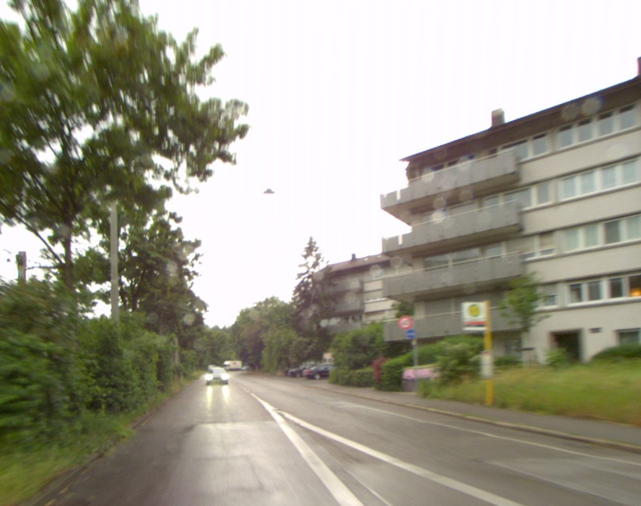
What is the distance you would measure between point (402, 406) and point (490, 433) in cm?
485

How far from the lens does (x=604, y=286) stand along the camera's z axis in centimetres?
3232

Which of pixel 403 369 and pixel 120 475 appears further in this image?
pixel 403 369

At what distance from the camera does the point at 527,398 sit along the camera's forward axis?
14.8m

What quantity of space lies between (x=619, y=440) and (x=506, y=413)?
361cm

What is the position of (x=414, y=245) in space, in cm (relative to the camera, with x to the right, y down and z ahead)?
(572, -20, 3492)

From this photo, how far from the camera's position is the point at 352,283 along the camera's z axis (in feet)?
234

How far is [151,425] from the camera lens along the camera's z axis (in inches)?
514

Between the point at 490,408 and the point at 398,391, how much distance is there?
647 centimetres

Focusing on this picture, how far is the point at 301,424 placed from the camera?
33.9 ft

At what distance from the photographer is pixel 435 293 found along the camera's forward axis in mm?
32920

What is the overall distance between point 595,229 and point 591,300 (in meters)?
3.72

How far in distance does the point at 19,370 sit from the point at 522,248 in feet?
90.3

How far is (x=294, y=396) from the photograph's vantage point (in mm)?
17393

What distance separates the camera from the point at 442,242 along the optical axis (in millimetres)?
33288

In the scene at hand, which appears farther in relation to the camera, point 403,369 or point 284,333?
point 284,333

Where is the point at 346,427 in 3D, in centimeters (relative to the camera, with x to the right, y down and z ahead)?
(48, 343, 972)

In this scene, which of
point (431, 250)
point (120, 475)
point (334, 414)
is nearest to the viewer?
point (120, 475)

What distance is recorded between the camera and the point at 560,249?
1172 inches

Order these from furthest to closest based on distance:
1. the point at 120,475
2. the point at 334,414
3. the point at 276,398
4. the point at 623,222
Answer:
the point at 623,222, the point at 276,398, the point at 334,414, the point at 120,475

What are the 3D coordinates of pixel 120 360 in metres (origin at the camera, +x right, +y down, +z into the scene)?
(-5.74, 2.95, 13.46)

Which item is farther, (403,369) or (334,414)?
(403,369)

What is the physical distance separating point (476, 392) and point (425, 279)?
14.8 metres
